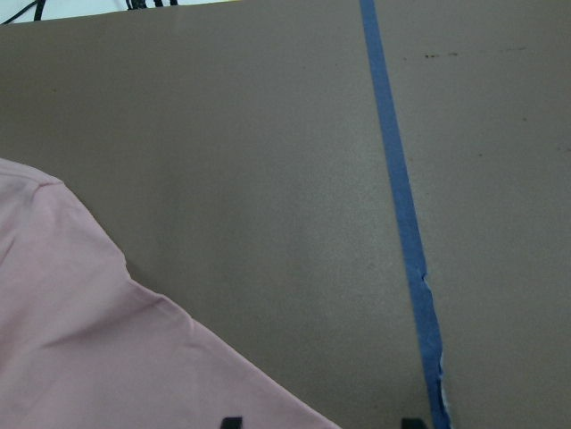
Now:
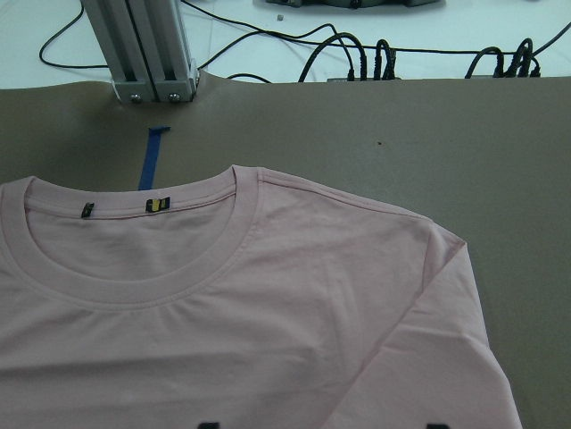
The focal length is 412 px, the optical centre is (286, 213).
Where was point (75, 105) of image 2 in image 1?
out of view
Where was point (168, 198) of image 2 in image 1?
out of view
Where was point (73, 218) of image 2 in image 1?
out of view
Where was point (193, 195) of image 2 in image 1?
out of view
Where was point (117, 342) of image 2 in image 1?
out of view
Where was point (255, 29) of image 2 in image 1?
out of view
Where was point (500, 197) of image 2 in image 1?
[169, 148]
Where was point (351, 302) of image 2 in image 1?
out of view
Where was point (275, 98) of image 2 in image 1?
out of view
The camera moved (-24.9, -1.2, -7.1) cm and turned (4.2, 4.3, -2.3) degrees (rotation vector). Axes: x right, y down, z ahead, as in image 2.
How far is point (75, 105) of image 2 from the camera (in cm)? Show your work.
Same point in image 1: out of view, so can't triangulate
Depth ≈ 36.2 cm
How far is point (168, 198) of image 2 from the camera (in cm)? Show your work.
Same point in image 1: out of view, so can't triangulate
Depth ≈ 30.4 cm
